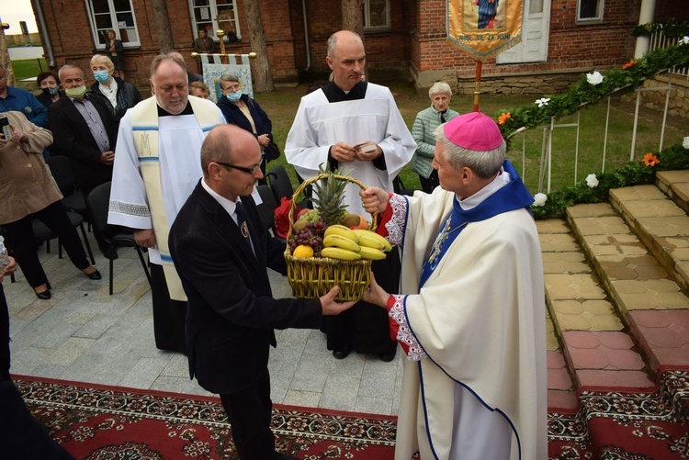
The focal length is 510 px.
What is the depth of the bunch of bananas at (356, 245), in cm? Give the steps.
Edges: (323, 237), (391, 249)
Actual span ≈ 31.7 cm
Span in pixels = √((391 − 323)² + (249 − 237)²) = 69 px
Distance = focal length × actual span / span in pixels = 510 × 31.7 / 69 = 234.3 cm
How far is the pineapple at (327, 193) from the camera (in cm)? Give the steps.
Edges: (329, 169), (329, 225)
Actual span ≈ 28.9 cm
Span in pixels = 225 − 169 = 56 px
Distance = focal length × actual span / span in pixels = 510 × 28.9 / 56 = 263.2 cm
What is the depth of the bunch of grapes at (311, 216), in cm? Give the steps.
Edges: (296, 220), (321, 217)
Actual span ≈ 12.8 cm
Span in pixels = √((321 − 296)² + (220 − 217)²) = 25 px
Distance = focal length × actual span / span in pixels = 510 × 12.8 / 25 = 261.1 cm
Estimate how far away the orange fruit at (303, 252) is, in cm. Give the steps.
Edges: (292, 252), (314, 252)
Actual span ≈ 9.8 cm
Span in pixels = 314 − 292 = 22 px
Distance = focal length × actual span / span in pixels = 510 × 9.8 / 22 = 227.2 cm
